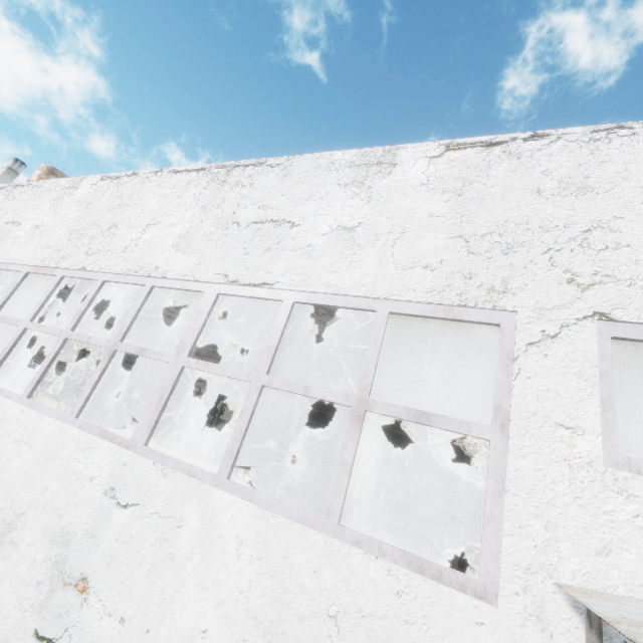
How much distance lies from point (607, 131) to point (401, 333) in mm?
5720

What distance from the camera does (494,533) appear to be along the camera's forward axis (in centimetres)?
257

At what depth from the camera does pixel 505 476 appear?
2.71 m

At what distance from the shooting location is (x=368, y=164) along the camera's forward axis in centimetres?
508

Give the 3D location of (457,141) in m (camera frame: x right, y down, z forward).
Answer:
(1.99, -2.64, 4.70)

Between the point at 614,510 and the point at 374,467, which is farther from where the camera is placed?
the point at 374,467

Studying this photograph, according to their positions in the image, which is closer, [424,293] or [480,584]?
[480,584]

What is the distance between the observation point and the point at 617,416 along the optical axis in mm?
9641

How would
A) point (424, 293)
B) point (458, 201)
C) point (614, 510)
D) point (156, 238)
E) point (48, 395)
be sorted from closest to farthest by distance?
point (614, 510) → point (424, 293) → point (458, 201) → point (156, 238) → point (48, 395)

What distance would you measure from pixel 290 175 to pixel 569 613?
608cm

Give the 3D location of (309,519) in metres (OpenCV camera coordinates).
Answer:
(-0.11, 1.87, 3.02)

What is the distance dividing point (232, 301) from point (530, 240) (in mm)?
8663

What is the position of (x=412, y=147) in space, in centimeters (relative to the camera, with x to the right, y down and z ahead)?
(140, -268, 494)

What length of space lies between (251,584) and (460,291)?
354 cm

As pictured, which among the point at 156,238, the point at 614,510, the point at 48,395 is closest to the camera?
the point at 614,510

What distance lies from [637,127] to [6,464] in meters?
9.30

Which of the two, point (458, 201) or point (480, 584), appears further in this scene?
point (458, 201)

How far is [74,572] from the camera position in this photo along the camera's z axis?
3461 mm

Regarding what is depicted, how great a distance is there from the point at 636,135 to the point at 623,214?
126 cm

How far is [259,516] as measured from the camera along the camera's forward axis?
10.3 feet

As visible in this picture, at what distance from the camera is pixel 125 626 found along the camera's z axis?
3.06 meters

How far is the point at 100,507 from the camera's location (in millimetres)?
3723

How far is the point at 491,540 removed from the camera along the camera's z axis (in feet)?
8.38
